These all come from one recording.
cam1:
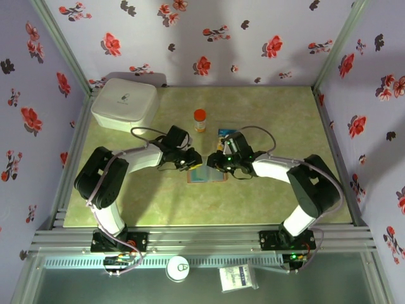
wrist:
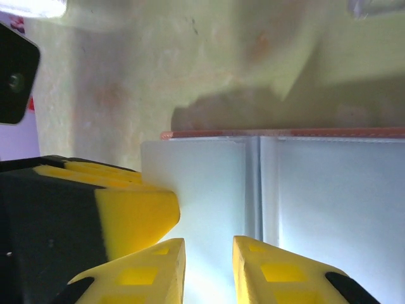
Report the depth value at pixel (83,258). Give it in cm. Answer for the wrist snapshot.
Around 9.1 cm
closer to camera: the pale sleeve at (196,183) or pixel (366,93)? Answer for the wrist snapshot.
Pixel (366,93)
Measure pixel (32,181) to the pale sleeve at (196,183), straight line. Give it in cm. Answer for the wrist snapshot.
Around 7.2 cm
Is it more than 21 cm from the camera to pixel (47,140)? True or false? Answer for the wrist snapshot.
True
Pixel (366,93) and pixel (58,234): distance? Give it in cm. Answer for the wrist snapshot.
Around 12.6 cm
